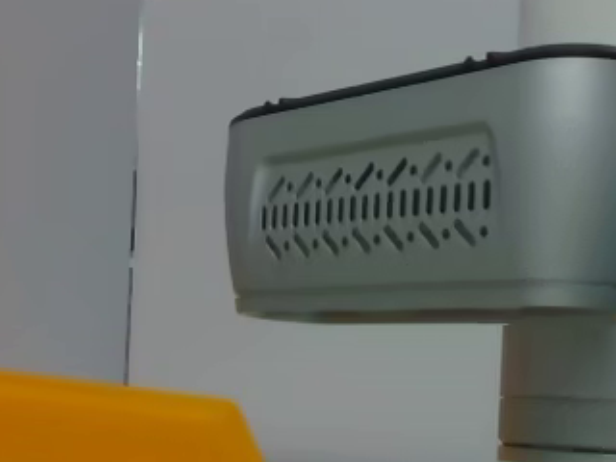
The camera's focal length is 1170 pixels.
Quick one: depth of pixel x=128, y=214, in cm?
87.5
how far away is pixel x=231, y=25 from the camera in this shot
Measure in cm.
85.2
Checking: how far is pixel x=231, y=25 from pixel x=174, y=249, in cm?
16.8
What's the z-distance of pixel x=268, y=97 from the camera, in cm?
84.8
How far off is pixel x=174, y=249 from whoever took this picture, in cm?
87.4
